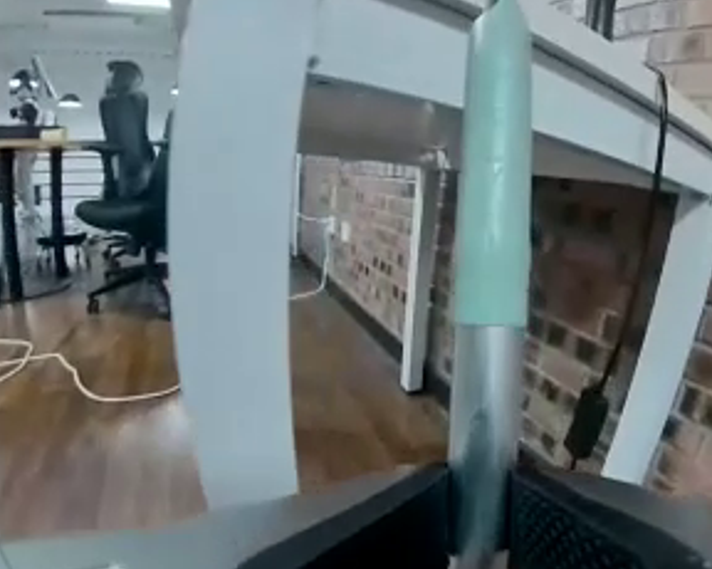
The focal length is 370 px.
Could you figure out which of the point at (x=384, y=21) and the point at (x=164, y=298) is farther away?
point at (x=164, y=298)
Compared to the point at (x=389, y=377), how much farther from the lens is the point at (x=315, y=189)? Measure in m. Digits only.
1.19
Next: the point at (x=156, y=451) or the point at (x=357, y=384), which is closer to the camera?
point at (x=156, y=451)
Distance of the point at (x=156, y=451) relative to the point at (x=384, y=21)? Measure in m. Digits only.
1.02
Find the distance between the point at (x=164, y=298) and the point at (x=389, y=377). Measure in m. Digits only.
1.19
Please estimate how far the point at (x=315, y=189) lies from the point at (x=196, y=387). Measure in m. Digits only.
2.37
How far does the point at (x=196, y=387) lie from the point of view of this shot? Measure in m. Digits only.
0.17
